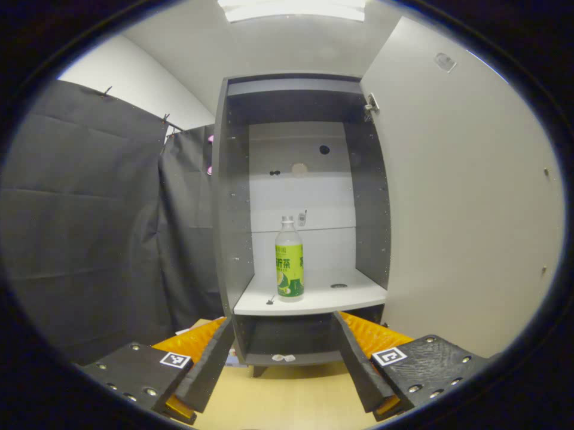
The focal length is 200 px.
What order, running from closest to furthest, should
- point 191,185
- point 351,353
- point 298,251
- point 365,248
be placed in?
point 351,353 < point 298,251 < point 365,248 < point 191,185

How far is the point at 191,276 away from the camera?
975 mm

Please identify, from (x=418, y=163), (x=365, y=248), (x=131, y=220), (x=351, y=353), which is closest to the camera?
(x=351, y=353)

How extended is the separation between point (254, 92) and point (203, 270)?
1.013 metres

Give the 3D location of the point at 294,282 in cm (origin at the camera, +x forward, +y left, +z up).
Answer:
(42.0, -1.9, -17.8)

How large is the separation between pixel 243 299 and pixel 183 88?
245.5cm

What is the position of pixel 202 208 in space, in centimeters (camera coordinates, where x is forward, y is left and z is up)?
(101.5, 48.2, 4.1)

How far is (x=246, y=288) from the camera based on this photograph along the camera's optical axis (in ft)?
1.714

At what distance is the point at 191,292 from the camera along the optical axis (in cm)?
97.2

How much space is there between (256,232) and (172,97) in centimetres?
191.2

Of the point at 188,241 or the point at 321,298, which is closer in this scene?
the point at 321,298

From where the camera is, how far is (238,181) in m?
0.519

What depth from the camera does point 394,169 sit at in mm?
357

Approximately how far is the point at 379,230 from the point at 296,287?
0.874 ft

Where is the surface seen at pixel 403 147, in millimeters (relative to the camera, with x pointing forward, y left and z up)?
(305, -233, 150)

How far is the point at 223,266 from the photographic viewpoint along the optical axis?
37.1cm

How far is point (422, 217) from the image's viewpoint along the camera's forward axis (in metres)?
0.275

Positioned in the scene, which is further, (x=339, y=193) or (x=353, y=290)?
(x=339, y=193)

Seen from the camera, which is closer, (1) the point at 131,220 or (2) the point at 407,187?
(2) the point at 407,187

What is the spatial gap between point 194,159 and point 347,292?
114.9 cm

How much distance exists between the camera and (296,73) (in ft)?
1.279

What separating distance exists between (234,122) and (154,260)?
0.968 m

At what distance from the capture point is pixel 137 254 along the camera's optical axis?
79.4 cm
